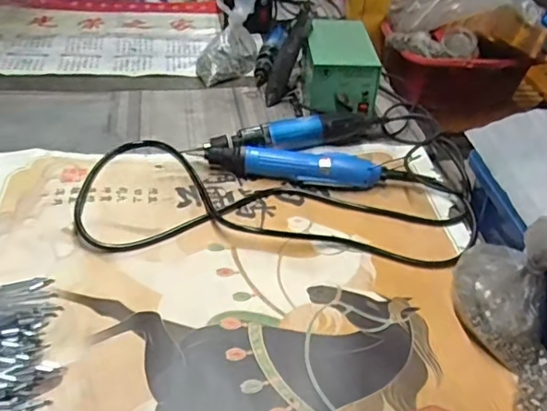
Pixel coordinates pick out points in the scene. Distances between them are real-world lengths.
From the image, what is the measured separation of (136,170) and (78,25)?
0.512 metres

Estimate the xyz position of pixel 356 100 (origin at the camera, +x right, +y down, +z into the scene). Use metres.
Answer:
(0.116, -0.147, 0.749)

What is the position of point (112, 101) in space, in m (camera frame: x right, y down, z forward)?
(-0.238, -0.154, 0.812)

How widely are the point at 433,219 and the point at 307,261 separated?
17.3cm

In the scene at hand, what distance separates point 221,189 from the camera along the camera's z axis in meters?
0.645

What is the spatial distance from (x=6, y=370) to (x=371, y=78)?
548 mm

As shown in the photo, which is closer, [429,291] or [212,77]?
[429,291]

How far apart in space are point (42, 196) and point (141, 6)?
68.7 centimetres

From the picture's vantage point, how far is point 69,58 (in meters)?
0.914

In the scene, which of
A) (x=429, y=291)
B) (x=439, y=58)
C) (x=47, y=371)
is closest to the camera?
(x=47, y=371)

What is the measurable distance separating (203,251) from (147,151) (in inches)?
8.16

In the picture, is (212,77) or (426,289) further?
(212,77)

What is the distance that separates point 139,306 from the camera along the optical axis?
0.498 meters

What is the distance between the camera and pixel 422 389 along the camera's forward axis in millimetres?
449

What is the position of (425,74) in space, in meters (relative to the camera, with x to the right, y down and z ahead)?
(0.295, -0.254, 1.030)

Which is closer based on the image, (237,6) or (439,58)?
(237,6)

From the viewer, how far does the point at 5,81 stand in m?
0.836

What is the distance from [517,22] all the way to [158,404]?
0.886 meters

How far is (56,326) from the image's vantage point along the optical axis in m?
0.475

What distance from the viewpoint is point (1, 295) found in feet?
1.652

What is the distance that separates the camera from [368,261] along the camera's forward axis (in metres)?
0.563

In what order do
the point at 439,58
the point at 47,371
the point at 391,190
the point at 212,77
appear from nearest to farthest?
the point at 47,371
the point at 391,190
the point at 212,77
the point at 439,58

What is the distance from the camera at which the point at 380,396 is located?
0.440 metres
